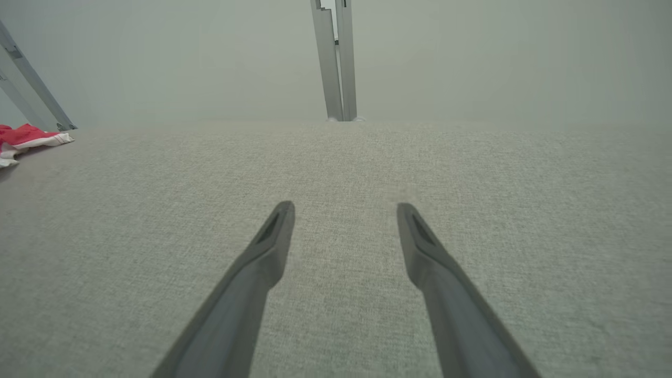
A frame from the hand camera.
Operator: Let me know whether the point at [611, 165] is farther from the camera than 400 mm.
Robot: No
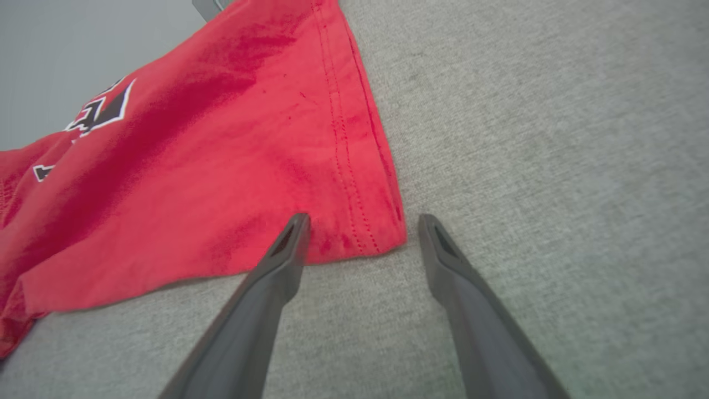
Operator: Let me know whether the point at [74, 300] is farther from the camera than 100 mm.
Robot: Yes
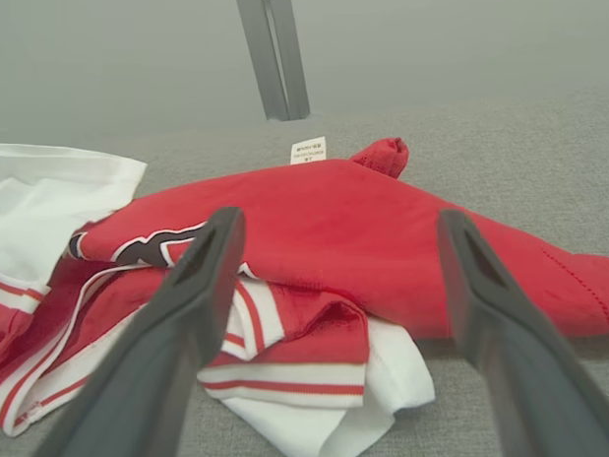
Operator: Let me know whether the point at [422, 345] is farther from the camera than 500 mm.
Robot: No
